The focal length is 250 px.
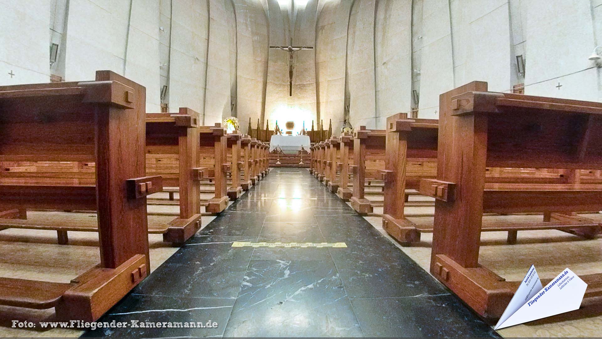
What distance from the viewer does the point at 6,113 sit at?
1299 millimetres

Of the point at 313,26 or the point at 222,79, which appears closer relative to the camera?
the point at 222,79

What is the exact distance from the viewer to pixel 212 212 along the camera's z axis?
2.64 meters

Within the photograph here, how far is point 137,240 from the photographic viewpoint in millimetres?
1253

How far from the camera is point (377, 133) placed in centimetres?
307

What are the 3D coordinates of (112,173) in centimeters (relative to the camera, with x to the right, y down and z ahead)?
(-80, 2, 108)

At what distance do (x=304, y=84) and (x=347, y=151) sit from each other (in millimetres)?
11784

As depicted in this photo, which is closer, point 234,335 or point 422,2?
point 234,335

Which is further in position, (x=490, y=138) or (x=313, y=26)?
(x=313, y=26)

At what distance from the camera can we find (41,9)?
4.16m

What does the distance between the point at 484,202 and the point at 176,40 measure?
1003 cm

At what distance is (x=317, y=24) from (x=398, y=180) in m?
15.4

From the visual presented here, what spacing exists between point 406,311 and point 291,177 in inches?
219

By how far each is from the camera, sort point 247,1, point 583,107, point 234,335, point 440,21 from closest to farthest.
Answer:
point 234,335
point 583,107
point 440,21
point 247,1

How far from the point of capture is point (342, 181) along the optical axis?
12.1 ft

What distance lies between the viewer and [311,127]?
14.4 meters

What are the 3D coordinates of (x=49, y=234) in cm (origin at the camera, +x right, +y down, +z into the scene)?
(-192, 50, 195)

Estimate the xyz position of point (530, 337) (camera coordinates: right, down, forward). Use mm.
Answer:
(827, 604, 917)

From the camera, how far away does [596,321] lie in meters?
1.02

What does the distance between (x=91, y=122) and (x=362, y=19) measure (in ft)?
43.9

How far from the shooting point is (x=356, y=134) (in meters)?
2.93

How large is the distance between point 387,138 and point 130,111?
6.08 ft

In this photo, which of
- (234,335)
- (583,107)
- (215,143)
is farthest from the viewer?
(215,143)
